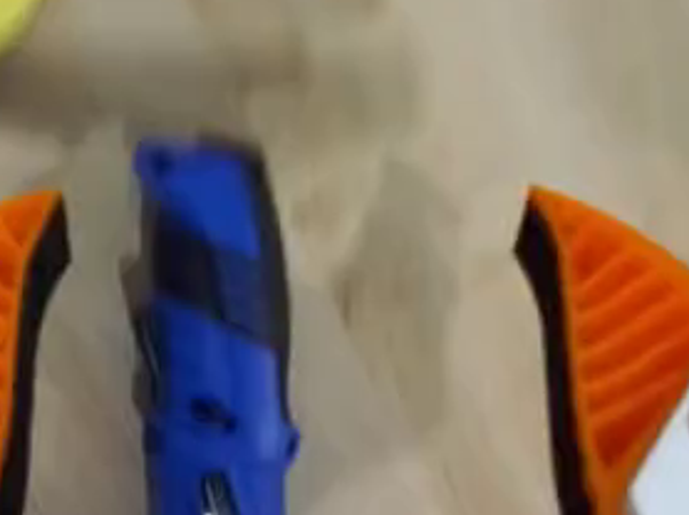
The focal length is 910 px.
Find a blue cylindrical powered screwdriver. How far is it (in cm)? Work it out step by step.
Position in the image: (214, 273)
Edges: (138, 342), (289, 331)
Span in the image = √((289 - 138)² + (342 - 331)²) = 151 px
Actual span ≈ 5.2 cm
Distance = focal length · actual span / span in the image = 910 · 5.2 / 151 = 31.3 cm
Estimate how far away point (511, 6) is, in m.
0.344
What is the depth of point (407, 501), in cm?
37.4
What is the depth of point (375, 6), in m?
0.330
